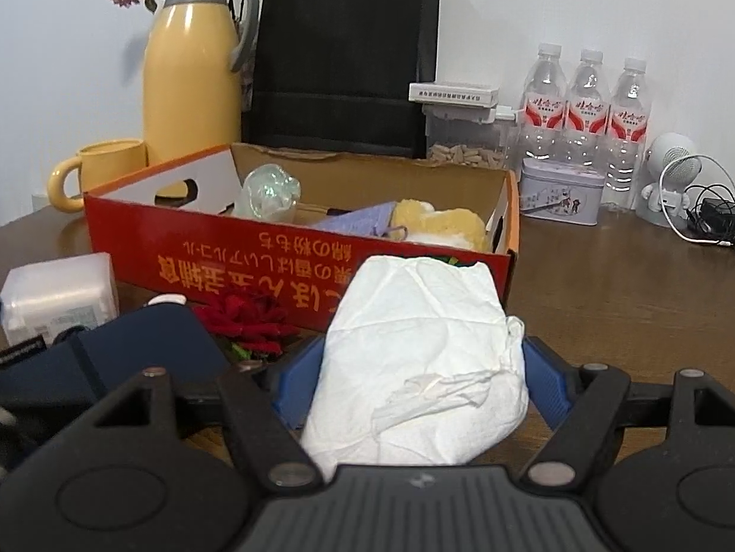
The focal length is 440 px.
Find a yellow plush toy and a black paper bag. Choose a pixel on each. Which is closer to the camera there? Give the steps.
Yellow plush toy: pixel (457, 227), depth ≈ 31.0 cm
Black paper bag: pixel (348, 31), depth ≈ 54.7 cm
Comparison: 31.0 < 54.7
Closer to the camera: yellow plush toy
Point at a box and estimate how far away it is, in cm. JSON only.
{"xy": [189, 249], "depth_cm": 26.8}
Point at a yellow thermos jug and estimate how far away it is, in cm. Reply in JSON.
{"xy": [196, 56], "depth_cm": 45.8}
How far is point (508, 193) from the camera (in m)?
0.37
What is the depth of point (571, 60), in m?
0.59
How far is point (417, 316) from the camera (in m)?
0.15
